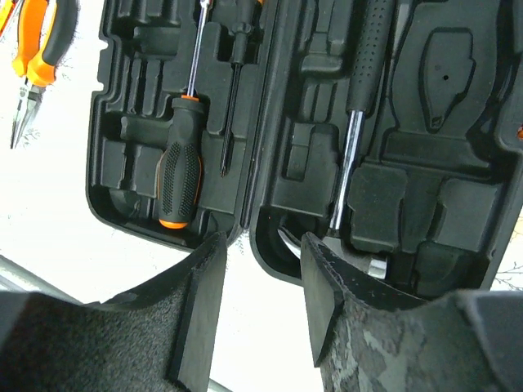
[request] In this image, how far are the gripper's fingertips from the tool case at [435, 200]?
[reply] That's about 11.2 centimeters.
